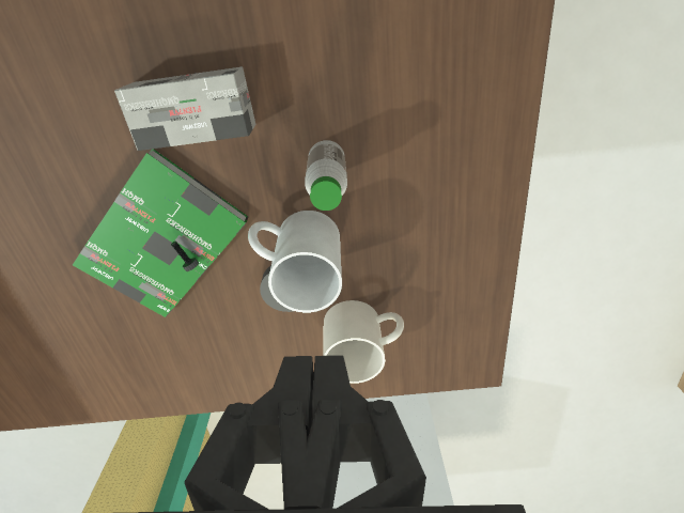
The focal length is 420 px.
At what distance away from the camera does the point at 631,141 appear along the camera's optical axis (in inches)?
55.15

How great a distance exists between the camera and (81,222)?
523 mm

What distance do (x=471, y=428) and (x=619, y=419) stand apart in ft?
2.494

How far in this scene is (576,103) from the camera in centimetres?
133.2

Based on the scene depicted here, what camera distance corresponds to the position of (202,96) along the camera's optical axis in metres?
0.404

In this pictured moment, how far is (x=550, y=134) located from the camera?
1381 millimetres

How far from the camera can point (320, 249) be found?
0.447 meters

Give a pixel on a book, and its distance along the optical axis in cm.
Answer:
(151,231), 51.2 cm

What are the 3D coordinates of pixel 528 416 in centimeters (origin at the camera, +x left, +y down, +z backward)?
(-94.8, 81.2, -212.6)

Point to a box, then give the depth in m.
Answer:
[187, 108], 0.410 m

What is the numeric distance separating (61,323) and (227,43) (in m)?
0.463

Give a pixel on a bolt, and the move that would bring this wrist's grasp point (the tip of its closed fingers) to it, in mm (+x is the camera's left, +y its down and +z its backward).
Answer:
(188, 262), offset (182, -34, -376)

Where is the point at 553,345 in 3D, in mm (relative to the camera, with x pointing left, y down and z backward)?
(-947, 400, -1876)

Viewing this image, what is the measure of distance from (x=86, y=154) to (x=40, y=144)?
0.161 ft

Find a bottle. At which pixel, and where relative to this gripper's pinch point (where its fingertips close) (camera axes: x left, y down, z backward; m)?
[326, 174], offset (0.005, -0.120, -0.255)

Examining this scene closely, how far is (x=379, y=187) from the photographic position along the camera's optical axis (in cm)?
50.9

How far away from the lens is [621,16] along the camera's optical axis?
120.9cm

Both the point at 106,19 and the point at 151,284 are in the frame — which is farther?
the point at 151,284

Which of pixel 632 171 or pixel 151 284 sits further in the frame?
pixel 632 171

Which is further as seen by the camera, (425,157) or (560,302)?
(560,302)

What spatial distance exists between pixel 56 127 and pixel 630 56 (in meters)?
1.505

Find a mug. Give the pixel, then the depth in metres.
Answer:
[302,273], 0.538 metres
